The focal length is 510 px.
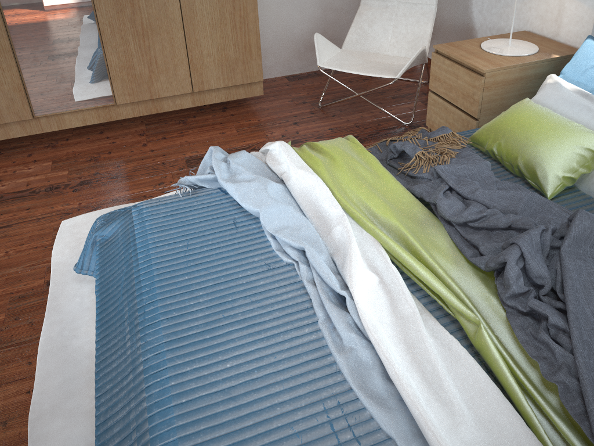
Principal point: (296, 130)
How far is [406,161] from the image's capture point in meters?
1.99

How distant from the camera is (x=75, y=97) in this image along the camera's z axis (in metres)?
2.83

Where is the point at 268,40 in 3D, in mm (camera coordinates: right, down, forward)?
(-205, -659, 3684)

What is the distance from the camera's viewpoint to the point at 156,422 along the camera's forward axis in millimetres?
1130

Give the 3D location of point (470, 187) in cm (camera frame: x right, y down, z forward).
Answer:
(56, 18, 163)

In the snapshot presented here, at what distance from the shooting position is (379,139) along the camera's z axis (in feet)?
9.46

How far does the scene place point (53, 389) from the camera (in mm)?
1532

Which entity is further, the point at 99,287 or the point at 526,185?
the point at 526,185

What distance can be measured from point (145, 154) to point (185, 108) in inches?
24.3

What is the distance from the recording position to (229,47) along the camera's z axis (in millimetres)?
2984

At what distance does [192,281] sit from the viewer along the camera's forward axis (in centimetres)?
151

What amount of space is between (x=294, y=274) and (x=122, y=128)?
6.57 ft

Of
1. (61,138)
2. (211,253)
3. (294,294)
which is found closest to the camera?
(294,294)

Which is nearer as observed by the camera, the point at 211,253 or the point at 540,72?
the point at 211,253

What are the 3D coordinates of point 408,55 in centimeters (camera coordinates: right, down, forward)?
(71, -48, 323)

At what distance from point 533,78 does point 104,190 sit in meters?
2.19

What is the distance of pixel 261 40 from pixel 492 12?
5.13ft

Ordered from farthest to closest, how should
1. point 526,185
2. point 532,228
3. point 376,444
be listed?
point 526,185, point 532,228, point 376,444

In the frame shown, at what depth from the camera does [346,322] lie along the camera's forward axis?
4.19ft

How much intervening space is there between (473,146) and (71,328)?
1.69 meters

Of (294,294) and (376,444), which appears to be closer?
(376,444)

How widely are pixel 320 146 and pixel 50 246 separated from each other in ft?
4.03

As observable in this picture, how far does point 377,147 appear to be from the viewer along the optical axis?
2.20 meters
